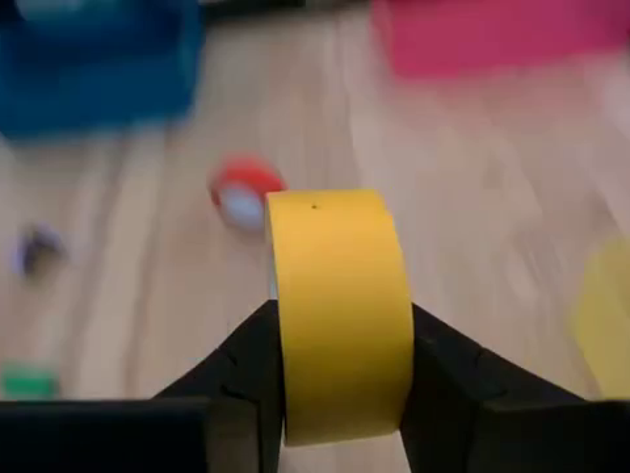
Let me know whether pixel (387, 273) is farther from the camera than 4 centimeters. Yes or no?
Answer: yes
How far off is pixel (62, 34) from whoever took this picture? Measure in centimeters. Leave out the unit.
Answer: 54.3
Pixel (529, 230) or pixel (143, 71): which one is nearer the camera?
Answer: pixel (529, 230)
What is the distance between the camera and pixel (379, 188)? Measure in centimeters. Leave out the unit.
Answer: 38.3
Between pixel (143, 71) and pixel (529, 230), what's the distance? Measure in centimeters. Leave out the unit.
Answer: 38.0
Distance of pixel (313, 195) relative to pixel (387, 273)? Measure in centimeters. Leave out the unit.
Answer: 2.7
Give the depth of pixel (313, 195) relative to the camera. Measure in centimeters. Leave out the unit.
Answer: 9.8
